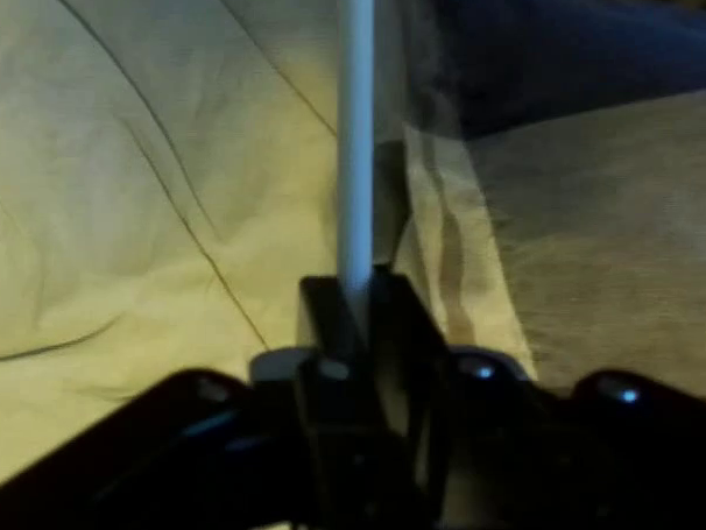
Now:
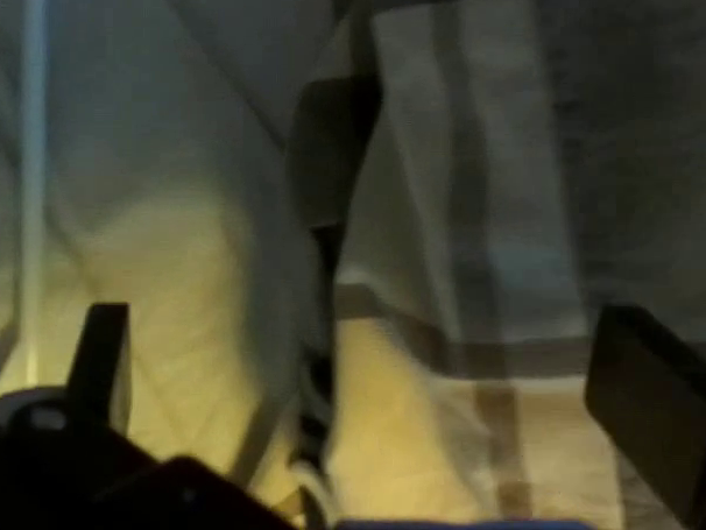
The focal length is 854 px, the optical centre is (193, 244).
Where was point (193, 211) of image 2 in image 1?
[302, 228]
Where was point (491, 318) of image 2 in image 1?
hidden
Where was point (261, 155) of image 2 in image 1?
hidden
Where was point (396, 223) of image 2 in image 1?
[418, 272]
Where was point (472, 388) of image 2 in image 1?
hidden
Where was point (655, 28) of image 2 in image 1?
[558, 176]
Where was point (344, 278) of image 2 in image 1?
hidden
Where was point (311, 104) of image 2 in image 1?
[383, 158]
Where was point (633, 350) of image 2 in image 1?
on the gripper
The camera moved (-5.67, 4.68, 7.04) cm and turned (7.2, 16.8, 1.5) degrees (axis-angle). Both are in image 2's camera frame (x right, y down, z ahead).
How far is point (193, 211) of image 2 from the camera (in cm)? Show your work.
Match in image 1: (302, 228)
Lens distortion: small
With the camera's turn undone = (302, 228) rotated by (-7.2, -16.8, -1.5) degrees = (50, 337)
Shift in x = 50 - 193 = -143 px
Pixels from centre = 50 - 193 = -143 px
Depth = (focal length * move right - pixels from centre * move ahead) / shift = (854 * (-5.67) - (-143) * 7.04) / (-143) = (-4842.18 - (-1006.72)) / (-143) = -3835.46 / (-143) = 26.8 cm
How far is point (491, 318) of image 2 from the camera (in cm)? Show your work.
Match in image 1: hidden, so can't triangulate
Depth ~ 18.2 cm
